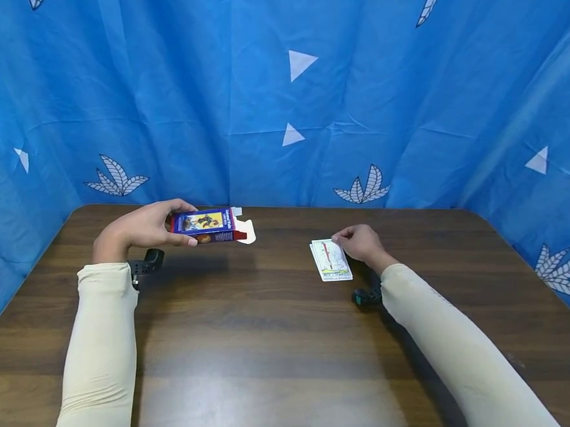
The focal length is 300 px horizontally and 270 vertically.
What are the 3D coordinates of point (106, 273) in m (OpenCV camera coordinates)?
(-0.227, 0.085, 0.348)

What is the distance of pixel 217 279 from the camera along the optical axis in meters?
0.556

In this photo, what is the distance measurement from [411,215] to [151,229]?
63.2cm

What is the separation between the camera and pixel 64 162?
575 mm

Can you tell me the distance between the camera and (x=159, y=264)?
0.429 meters

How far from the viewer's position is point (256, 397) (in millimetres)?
414

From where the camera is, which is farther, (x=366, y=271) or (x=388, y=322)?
(x=366, y=271)

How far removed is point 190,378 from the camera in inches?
16.21

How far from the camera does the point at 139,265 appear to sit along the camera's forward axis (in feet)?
1.303

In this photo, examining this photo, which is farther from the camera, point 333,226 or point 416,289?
point 333,226

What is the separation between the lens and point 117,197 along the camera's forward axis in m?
0.673

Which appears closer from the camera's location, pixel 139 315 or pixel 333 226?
pixel 139 315

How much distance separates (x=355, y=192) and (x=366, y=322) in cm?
33.6

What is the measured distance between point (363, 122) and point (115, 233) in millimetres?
506

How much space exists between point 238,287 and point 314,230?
9.66 inches

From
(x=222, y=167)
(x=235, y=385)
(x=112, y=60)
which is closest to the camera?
(x=235, y=385)

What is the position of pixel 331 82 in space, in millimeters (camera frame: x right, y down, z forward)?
(83, -264, 560)

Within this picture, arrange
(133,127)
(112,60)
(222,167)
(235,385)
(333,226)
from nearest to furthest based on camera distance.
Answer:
(235,385) → (112,60) → (133,127) → (222,167) → (333,226)

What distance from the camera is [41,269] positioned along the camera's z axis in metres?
0.510

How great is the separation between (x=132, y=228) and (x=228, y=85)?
316 mm

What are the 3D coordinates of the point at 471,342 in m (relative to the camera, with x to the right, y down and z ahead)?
(0.216, 0.168, 0.384)

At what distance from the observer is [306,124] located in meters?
0.612

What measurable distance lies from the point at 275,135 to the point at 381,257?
0.325 m
